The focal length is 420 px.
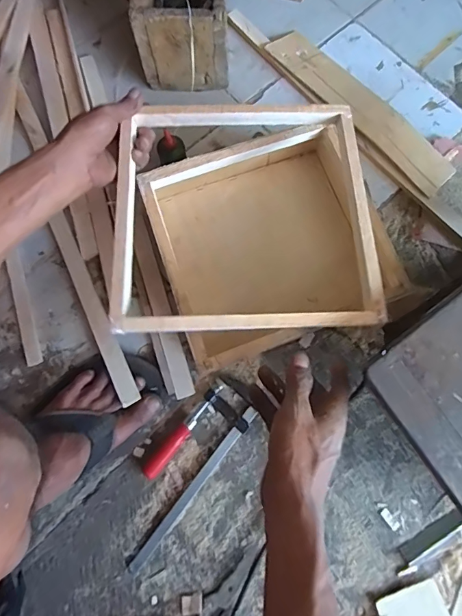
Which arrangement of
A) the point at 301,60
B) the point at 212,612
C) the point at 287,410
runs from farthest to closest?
the point at 301,60 > the point at 212,612 > the point at 287,410

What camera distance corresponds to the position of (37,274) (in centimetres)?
63.8

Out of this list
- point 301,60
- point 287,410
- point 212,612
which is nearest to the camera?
point 287,410

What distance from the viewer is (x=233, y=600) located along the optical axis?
1.942ft

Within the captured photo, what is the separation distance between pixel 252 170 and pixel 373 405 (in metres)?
0.39

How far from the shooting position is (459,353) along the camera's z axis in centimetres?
39.7

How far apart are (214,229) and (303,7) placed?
0.47 metres

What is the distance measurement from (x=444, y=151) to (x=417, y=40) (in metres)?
0.23

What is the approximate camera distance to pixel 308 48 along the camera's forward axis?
67.4cm

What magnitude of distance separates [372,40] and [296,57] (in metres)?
0.16

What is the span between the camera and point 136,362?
613mm

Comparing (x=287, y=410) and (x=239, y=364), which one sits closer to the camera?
(x=287, y=410)

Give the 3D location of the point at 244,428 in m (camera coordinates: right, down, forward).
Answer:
(0.020, 0.154, 0.615)

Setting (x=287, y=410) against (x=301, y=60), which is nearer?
(x=287, y=410)

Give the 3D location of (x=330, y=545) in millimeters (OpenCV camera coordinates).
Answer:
(130, 292, 606)

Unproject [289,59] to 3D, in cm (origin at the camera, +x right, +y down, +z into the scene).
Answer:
(10.3, -44.1, 65.9)

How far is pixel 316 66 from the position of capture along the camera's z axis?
2.196 feet

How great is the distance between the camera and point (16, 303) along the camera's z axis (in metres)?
0.62

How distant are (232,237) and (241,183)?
0.288 feet

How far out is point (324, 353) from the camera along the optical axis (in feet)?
2.09

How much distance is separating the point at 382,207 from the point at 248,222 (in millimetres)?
228

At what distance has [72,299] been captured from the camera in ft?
2.07
